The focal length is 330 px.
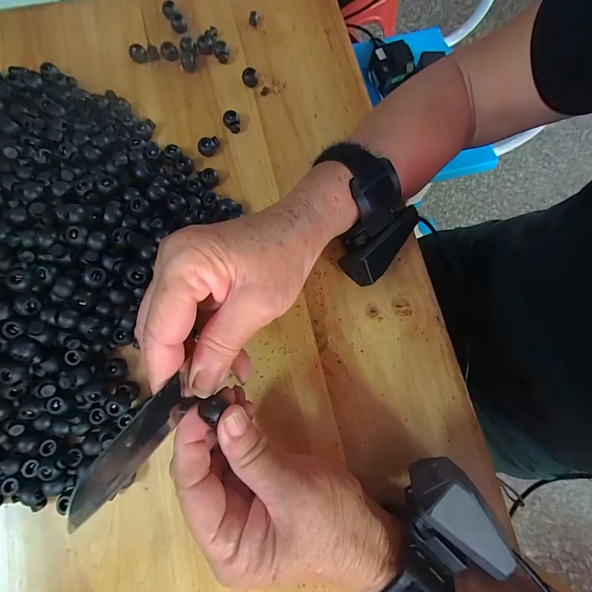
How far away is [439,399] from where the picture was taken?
25.5 cm

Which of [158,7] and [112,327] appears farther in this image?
[158,7]

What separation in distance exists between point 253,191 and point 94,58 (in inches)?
8.62

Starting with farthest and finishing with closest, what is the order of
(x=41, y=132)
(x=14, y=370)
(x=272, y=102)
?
(x=272, y=102) → (x=41, y=132) → (x=14, y=370)

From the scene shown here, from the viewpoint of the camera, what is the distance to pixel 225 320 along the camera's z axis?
0.17m

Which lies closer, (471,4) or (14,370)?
(14,370)

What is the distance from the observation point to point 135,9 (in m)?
0.34

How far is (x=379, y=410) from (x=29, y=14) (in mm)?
519

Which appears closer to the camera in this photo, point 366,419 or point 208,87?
point 366,419

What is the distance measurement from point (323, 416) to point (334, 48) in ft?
1.16

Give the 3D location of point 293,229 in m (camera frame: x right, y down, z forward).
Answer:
(-0.002, -0.035, 0.171)

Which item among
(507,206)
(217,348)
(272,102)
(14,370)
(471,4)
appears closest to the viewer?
(217,348)

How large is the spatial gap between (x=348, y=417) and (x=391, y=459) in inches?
1.71

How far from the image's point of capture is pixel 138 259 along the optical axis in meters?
0.25

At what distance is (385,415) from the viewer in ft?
0.83

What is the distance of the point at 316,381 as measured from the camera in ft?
0.84

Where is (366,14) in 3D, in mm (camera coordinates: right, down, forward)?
(178, -708, 822)

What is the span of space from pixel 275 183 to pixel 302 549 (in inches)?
10.52

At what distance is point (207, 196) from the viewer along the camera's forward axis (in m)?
0.28

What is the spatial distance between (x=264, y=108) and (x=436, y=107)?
158 millimetres

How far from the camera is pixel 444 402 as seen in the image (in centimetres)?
25.4

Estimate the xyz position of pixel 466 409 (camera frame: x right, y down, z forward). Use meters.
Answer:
(0.132, 0.088, 0.253)

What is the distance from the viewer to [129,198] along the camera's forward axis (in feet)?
0.86
